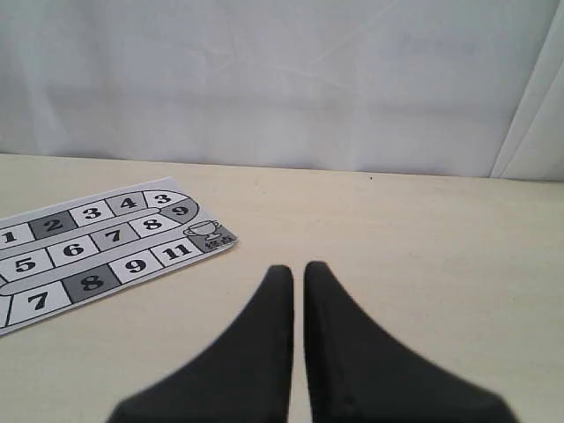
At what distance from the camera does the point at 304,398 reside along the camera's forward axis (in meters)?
0.34

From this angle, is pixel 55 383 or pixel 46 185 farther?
pixel 46 185

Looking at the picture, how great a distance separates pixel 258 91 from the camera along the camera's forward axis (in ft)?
2.18

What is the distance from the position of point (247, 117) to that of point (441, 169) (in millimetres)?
330

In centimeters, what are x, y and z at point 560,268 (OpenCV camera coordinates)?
(32.1, 8.5, 50.3)

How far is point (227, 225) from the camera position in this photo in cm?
54.9

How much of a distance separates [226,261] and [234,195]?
158 mm

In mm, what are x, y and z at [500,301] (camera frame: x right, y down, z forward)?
(222, 109, 443)

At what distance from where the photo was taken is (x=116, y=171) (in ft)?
2.21

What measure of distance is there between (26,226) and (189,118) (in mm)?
277

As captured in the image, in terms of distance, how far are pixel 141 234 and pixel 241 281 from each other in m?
0.15

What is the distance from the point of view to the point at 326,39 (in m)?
0.62

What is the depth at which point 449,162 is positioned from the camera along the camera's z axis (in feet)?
2.33

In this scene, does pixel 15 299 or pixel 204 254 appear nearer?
pixel 15 299

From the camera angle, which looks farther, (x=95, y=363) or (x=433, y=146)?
(x=433, y=146)

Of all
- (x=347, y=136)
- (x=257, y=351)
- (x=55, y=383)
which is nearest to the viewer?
(x=257, y=351)

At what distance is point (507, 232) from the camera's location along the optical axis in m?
0.57

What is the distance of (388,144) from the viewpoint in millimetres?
700

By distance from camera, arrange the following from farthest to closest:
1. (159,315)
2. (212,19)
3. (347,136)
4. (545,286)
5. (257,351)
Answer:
(347,136), (212,19), (545,286), (159,315), (257,351)

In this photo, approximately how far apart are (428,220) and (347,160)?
18.1cm

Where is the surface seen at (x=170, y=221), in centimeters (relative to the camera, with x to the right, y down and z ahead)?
(-14.0, 3.5, 55.1)

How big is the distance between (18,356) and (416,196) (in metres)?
0.52

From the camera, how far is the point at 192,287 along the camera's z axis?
44.1 centimetres
